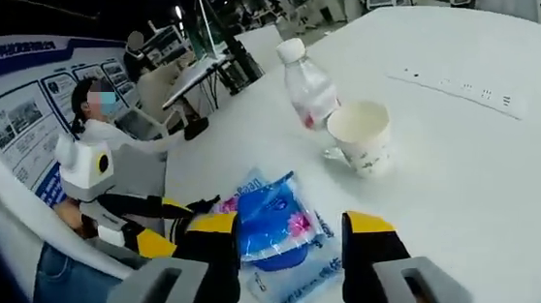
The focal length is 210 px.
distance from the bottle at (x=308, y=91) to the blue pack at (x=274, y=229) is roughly 6.6 inches
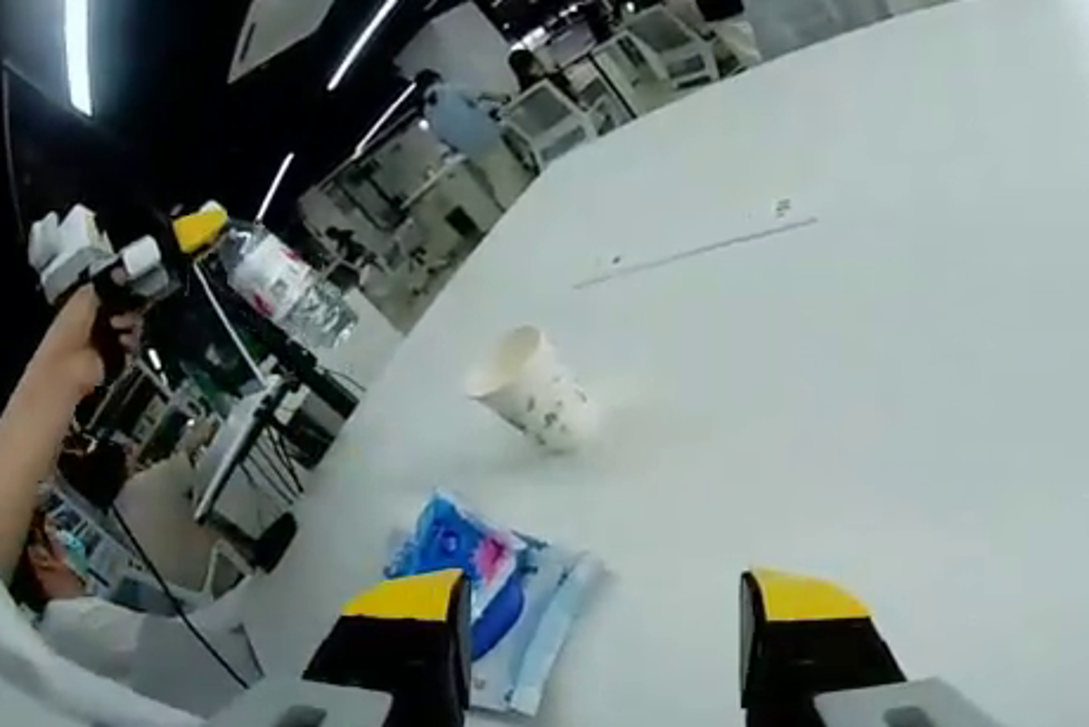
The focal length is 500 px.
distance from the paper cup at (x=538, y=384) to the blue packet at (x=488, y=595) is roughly 5.7 inches
